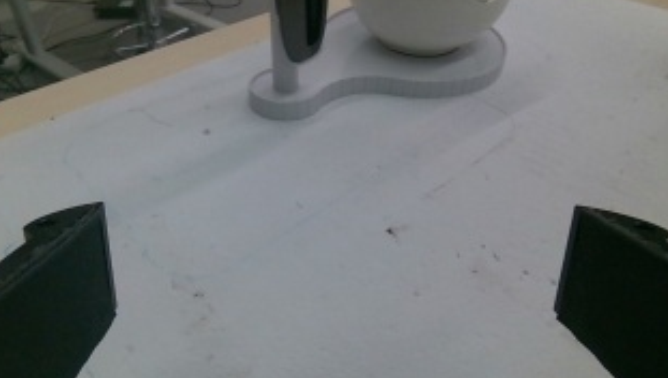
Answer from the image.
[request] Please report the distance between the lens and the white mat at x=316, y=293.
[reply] About 0.239m.
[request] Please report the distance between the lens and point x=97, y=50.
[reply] About 1.857m.
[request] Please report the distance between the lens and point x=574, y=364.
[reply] About 0.221m.
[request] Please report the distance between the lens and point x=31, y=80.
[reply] About 1.580m.
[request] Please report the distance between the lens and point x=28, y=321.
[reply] About 0.062m.
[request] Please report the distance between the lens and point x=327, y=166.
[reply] About 0.318m.
